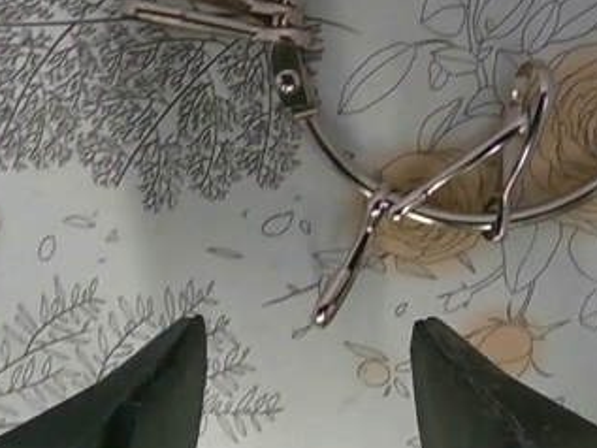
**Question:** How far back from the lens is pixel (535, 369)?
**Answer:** 6.7 inches

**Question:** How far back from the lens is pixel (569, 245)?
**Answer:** 6.3 inches

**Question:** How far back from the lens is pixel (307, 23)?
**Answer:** 6.1 inches

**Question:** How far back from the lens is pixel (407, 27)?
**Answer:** 5.9 inches

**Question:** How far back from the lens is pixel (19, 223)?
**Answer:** 7.2 inches

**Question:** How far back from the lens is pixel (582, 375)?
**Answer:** 6.7 inches

